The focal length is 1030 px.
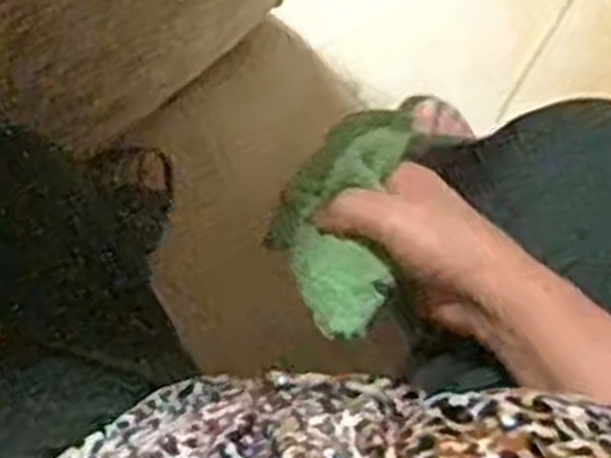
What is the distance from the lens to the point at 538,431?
1.076 feet

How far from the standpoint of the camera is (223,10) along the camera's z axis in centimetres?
92.2

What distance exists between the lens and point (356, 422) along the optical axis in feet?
1.145

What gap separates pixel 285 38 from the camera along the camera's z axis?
1.096m

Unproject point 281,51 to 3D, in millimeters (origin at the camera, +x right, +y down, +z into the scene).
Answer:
(-27, -192, 1102)

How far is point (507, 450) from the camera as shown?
0.314 metres

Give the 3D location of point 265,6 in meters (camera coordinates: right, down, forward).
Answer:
(-0.040, -0.219, 0.995)

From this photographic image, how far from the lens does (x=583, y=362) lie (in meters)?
0.546

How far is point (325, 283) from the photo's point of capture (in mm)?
589

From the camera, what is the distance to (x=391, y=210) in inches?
23.01

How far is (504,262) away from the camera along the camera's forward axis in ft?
1.899

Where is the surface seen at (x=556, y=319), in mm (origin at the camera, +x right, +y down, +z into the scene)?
(129, 46, 560)
